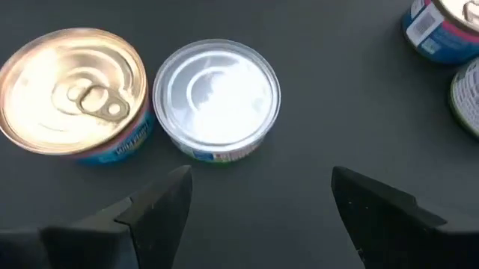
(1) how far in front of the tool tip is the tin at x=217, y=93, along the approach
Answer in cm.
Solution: 6.2 centimeters.
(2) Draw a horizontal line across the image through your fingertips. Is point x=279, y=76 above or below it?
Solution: Above.
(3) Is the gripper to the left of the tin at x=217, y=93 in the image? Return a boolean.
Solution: False
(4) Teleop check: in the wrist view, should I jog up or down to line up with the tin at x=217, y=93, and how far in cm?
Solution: 2.6 centimeters up.
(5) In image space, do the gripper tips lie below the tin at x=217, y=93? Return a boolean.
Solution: True.
